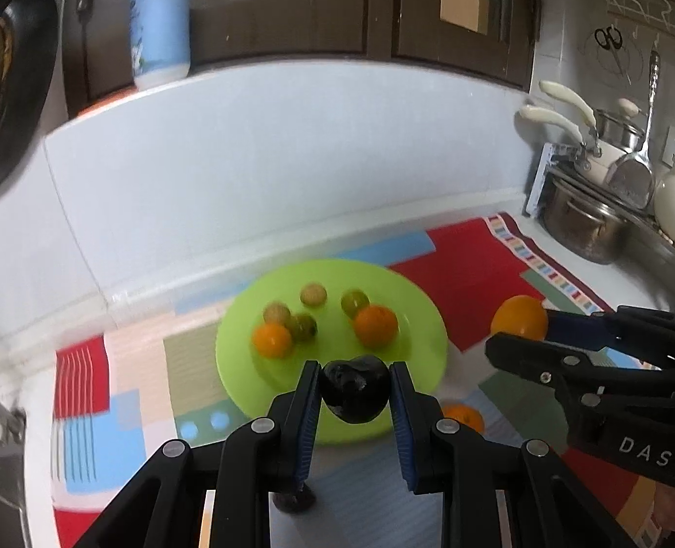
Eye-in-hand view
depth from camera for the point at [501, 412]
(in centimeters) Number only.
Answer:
21.6
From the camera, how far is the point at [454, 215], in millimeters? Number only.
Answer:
433
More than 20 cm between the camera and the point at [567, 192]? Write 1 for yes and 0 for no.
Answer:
1
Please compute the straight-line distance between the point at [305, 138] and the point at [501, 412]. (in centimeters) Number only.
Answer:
32.5
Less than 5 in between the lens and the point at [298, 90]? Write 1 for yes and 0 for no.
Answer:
0
